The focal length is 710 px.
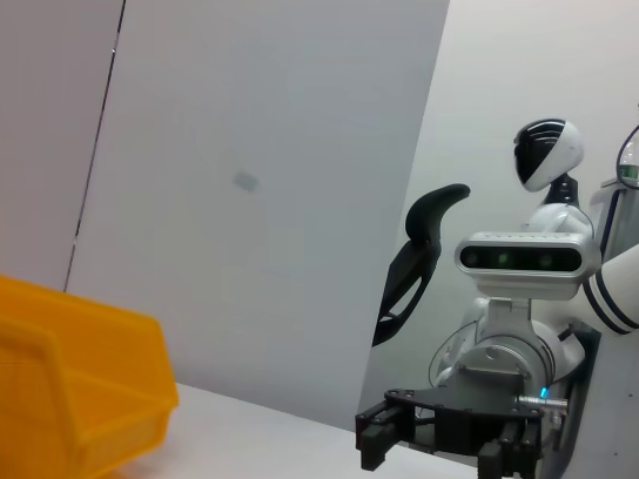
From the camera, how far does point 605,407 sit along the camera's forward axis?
6.479 feet

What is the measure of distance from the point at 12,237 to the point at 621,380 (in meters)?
1.70

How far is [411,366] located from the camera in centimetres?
253.8

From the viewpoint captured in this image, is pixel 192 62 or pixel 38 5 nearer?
pixel 38 5

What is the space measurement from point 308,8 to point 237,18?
89mm

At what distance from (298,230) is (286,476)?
0.35m

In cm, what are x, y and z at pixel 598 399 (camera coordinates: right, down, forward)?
(75.4, 43.6, 197.6)

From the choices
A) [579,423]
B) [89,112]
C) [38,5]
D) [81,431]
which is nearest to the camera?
[81,431]

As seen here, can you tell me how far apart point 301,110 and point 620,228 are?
1.38 meters

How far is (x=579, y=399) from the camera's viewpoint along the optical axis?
78.81 inches

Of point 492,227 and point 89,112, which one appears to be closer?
point 89,112

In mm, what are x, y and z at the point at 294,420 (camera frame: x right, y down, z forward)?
(-29, 209, 820)

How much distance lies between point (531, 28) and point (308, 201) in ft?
6.15

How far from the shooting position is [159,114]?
0.91 m

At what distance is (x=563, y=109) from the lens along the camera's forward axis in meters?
2.50

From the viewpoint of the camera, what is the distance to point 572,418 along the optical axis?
2014 millimetres

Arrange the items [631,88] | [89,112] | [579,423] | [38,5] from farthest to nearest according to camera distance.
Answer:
[631,88], [579,423], [89,112], [38,5]

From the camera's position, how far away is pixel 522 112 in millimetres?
2499

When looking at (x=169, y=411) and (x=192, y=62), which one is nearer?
(x=169, y=411)

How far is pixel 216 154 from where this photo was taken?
91.3cm

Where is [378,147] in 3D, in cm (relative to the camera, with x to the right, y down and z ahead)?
(7.5, -11.7, 90.8)

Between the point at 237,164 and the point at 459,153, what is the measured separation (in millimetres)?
1712

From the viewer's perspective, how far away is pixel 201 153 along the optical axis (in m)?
0.91
